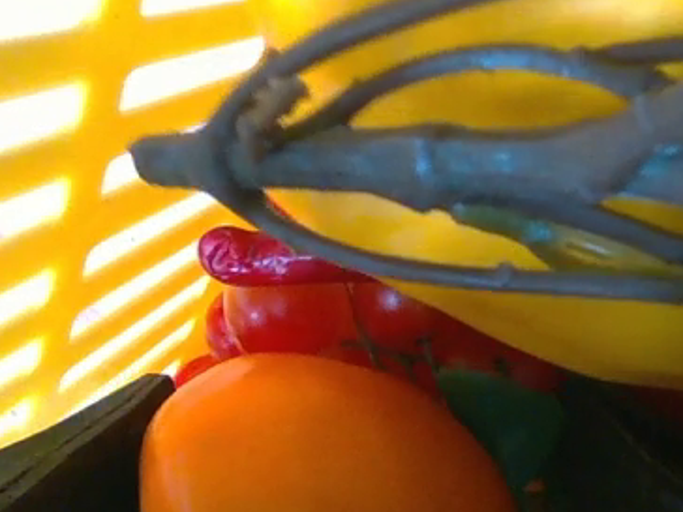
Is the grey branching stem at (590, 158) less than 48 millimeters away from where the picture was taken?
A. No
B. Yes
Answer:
A
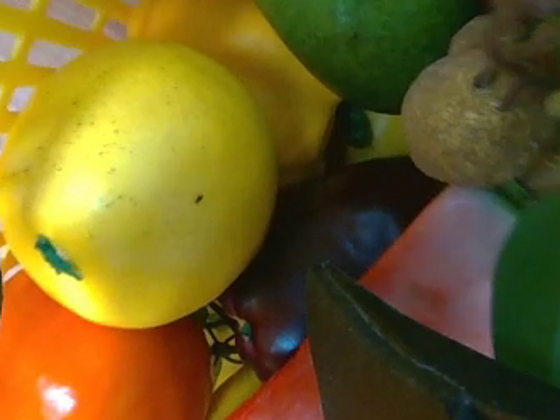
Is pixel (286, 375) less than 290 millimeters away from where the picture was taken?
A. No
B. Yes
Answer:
B
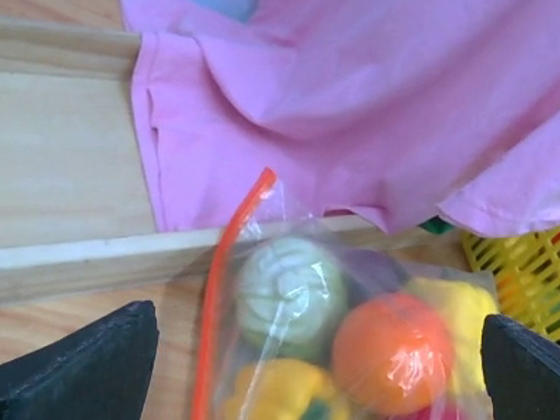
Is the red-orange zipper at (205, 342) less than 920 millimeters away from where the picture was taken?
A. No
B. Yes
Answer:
B
